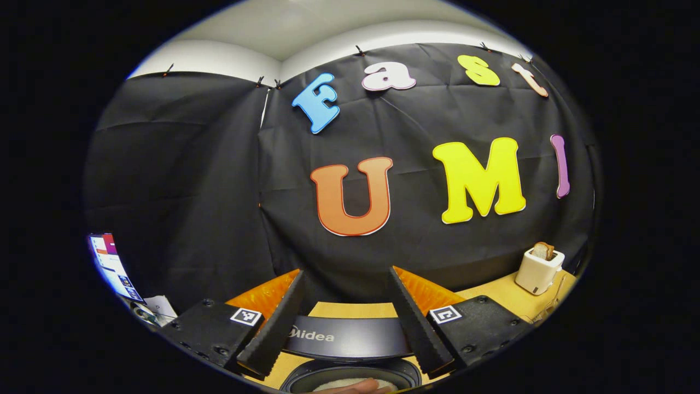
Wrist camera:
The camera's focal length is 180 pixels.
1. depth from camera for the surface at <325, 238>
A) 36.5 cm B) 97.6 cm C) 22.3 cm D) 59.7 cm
D
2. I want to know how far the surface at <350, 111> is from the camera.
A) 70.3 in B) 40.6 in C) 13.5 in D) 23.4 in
D
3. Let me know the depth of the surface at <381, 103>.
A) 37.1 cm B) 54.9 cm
B
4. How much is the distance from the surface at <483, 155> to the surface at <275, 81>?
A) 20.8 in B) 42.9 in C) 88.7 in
B
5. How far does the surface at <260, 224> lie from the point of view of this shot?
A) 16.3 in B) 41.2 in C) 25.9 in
C
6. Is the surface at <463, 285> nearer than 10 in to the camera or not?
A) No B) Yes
A
